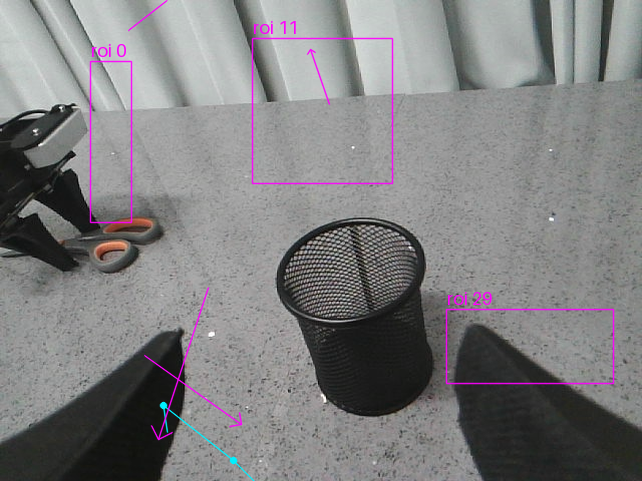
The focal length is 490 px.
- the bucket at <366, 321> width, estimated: 3 inches.
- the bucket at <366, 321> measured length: 5 inches.
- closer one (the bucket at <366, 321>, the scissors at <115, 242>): The bucket.
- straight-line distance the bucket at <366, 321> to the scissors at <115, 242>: 14 inches.
